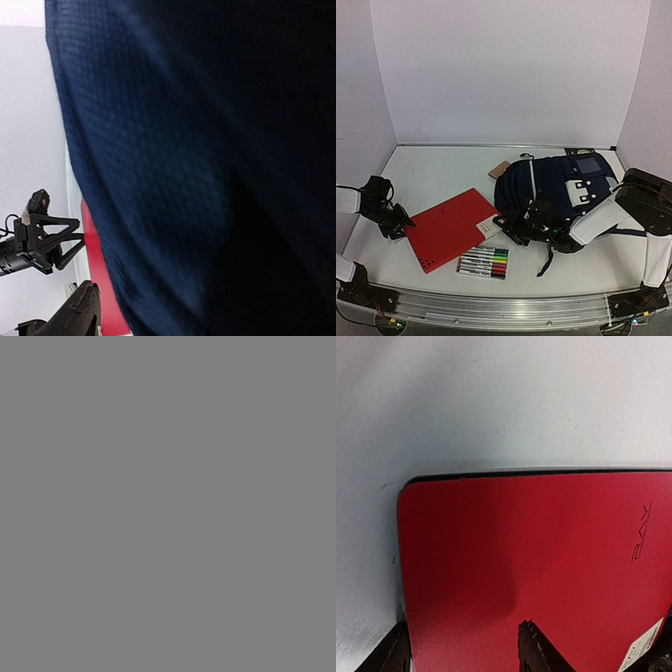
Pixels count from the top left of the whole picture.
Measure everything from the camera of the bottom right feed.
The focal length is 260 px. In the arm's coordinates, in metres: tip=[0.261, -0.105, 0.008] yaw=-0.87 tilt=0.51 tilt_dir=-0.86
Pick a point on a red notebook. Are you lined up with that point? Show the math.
Red notebook: at (550, 567)
Going straight down, the gripper lands at: (469, 632)
Offset right in the image ≈ 0.038 m
Offset up in the image ≈ 0.019 m
Image right, in the arm's axes = (cos(yaw), sin(yaw)) = (cos(-0.87), sin(-0.87)) = (0.645, -0.764)
Image up, in the arm's axes = (-sin(yaw), cos(yaw)) = (0.764, 0.645)
Move = offset right × image right + offset up × image up = 0.038 × (0.645, -0.764) + 0.019 × (0.764, 0.645) = (0.039, -0.017) m
New position = tip + move = (0.261, -0.105) + (0.039, -0.017) = (0.300, -0.122) m
Length of the move = √(0.039² + (-0.017)²) = 0.043 m
Lined up (within 0.02 m)? 0.043 ≥ 0.02, so no
